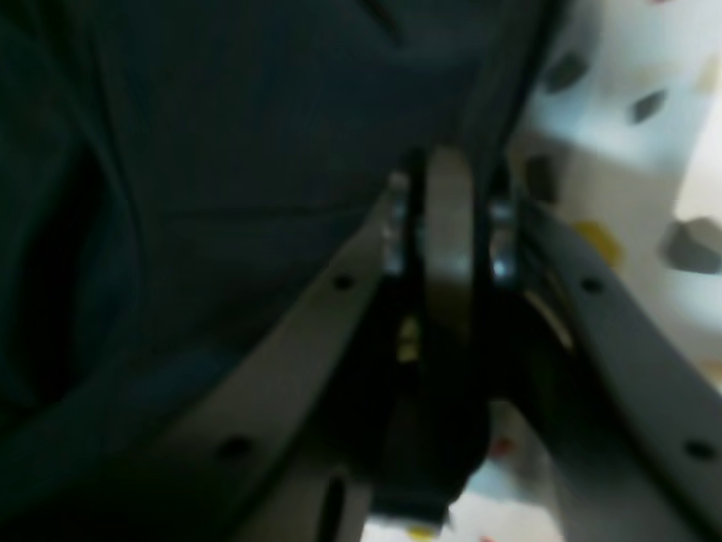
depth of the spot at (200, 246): 18 cm
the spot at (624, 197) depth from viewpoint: 12 cm
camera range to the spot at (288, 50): 16 cm
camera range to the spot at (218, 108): 18 cm
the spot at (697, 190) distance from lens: 11 cm
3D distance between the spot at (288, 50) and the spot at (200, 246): 6 cm
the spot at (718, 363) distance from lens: 12 cm
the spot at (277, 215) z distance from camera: 17 cm
